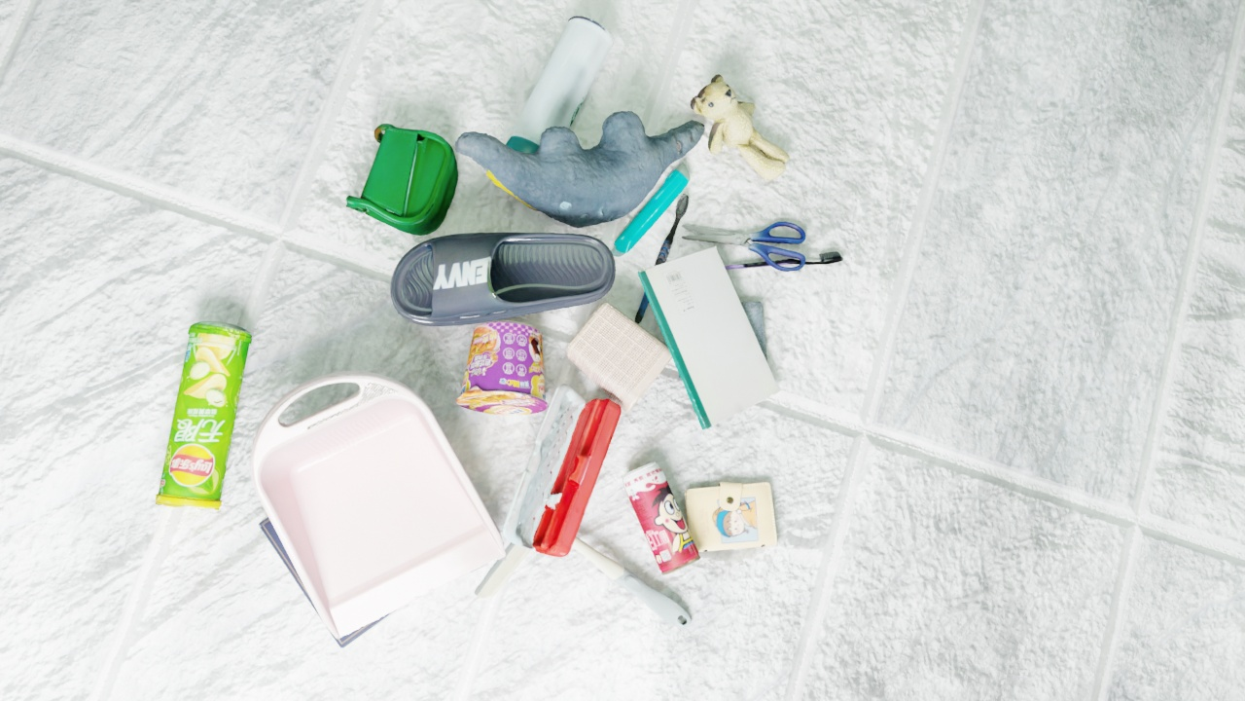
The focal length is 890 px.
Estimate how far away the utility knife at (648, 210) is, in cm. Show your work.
Edges: (688, 168), (616, 254)
Actual span parallel to the image plane ≈ 15.0 cm
Span in the image = √((688 − 616)² + (254 − 168)²) = 112 px
Distance = focal length × actual span ÷ span in the image = 890 × 15.0 ÷ 112 = 119.2 cm
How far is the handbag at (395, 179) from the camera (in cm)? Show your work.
Edges: (430, 131), (390, 226)
Actual span parallel to the image plane ≈ 13.0 cm
Span in the image = √((430 − 390)² + (226 − 131)²) = 103 px
Distance = focal length × actual span ÷ span in the image = 890 × 13.0 ÷ 103 = 112.3 cm
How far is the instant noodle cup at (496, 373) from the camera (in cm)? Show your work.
Edges: (503, 321), (503, 414)
Actual span parallel to the image plane ≈ 11.4 cm
Span in the image = 414 − 321 = 93 px
Distance = focal length × actual span ÷ span in the image = 890 × 11.4 ÷ 93 = 109.1 cm
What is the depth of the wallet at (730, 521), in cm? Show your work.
Edges: (686, 517), (775, 518)
Actual span parallel to the image plane ≈ 11.4 cm
Span in the image = √((775 − 686)² + (518 − 517)²) = 89 px
Distance = focal length × actual span ÷ span in the image = 890 × 11.4 ÷ 89 = 114.0 cm
